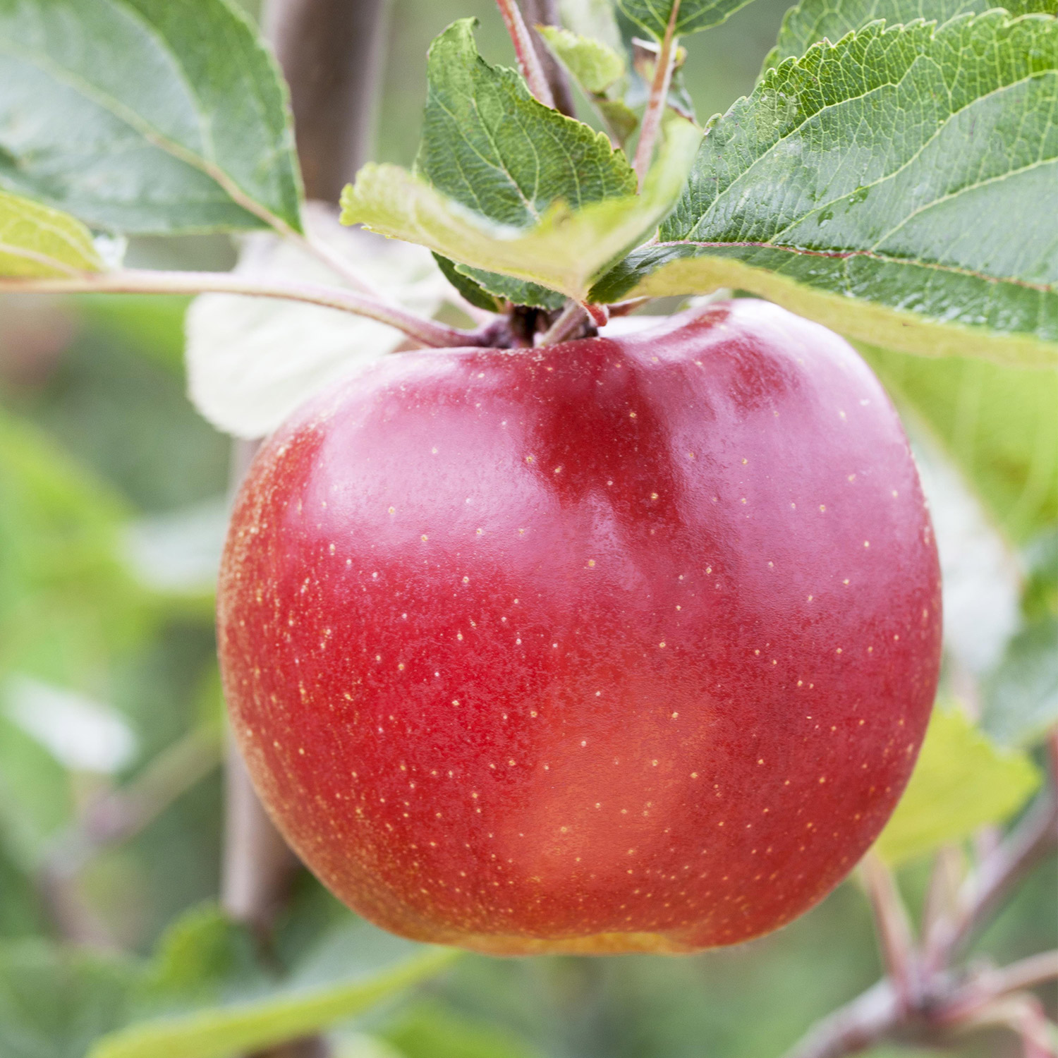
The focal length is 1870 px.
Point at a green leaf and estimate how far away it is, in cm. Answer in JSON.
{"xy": [532, 245], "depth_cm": 17.4}
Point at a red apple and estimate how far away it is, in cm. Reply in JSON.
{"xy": [590, 633], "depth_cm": 20.4}
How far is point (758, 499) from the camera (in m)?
0.209
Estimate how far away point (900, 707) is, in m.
0.221
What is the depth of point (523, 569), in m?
0.204
